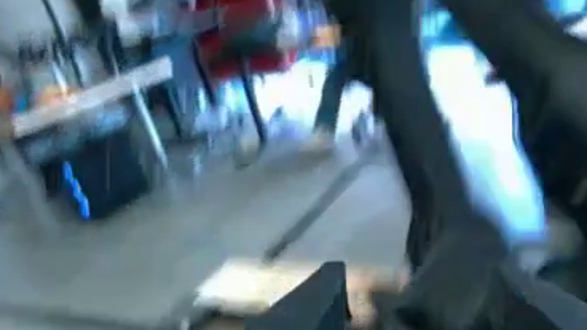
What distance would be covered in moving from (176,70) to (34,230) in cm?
149.8

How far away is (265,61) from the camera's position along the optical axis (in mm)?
3763

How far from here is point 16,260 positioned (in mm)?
3345

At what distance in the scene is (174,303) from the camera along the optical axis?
2.348 metres

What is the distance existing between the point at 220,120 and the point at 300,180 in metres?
1.382

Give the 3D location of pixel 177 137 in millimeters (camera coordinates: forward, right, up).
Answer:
(4430, -916, 212)

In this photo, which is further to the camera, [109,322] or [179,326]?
[109,322]

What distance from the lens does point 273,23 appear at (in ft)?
12.055

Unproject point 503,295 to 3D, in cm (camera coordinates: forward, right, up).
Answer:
(9.0, 3.9, -2.4)

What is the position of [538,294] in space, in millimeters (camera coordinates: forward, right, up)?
(81, 41, -22)

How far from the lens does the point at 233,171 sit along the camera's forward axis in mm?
3825

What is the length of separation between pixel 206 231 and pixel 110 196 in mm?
997

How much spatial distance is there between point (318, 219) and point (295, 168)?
0.859m

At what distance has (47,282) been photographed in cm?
293.2

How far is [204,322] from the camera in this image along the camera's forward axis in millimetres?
637

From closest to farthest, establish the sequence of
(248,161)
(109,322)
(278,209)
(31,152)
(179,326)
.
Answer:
1. (179,326)
2. (109,322)
3. (278,209)
4. (31,152)
5. (248,161)

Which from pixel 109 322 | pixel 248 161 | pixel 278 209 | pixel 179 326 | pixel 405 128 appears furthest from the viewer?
pixel 248 161

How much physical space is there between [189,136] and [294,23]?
133.4cm

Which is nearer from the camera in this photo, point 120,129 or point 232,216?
point 232,216

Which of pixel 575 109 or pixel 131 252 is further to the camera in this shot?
pixel 131 252

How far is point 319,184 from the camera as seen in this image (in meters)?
3.160

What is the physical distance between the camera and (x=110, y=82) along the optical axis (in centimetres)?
377.2

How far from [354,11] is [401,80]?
0.057m
